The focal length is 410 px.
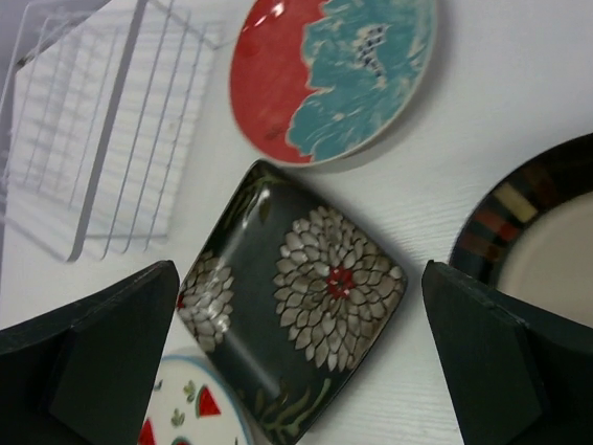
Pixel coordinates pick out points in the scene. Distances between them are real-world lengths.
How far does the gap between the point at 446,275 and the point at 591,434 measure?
6.3 centimetres

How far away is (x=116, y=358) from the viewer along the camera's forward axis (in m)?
0.102

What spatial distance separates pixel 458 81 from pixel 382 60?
0.219 feet

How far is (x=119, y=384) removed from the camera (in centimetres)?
10.4

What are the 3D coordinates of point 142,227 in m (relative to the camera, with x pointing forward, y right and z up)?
(0.519, -0.193, -0.006)

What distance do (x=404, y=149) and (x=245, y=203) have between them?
0.161 m

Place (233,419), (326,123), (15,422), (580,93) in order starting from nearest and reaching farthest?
(15,422) → (580,93) → (326,123) → (233,419)

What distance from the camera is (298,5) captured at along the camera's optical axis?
398 millimetres

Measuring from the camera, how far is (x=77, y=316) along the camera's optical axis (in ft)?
0.301

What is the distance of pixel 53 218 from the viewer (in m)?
0.658

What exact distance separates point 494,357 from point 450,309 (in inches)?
1.09

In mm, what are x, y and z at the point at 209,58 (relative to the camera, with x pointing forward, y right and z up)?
(484, -103, 196)

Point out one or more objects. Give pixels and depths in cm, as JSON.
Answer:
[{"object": "black plate", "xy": [238, 358], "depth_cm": 39.2}, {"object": "rimmed plate", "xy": [552, 253], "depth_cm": 26.2}]

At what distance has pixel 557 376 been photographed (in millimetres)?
71

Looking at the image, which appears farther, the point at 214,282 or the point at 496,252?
the point at 214,282

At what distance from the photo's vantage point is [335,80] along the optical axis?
0.369 metres

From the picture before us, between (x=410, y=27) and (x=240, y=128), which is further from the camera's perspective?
(x=240, y=128)

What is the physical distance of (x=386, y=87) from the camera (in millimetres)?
335
